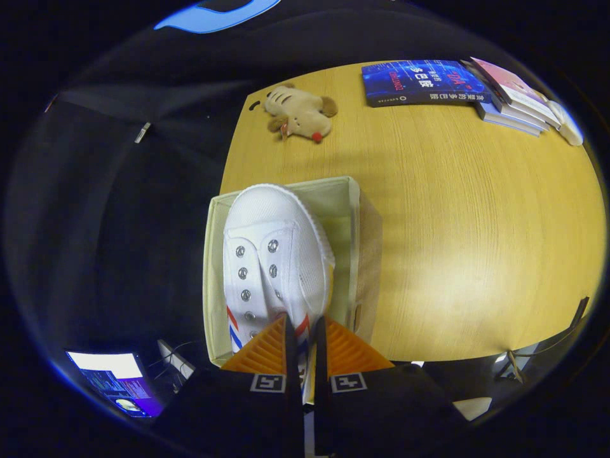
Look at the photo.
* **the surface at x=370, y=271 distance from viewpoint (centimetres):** 22.0
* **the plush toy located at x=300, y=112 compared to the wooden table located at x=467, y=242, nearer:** wooden table
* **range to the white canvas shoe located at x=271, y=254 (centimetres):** 14.2
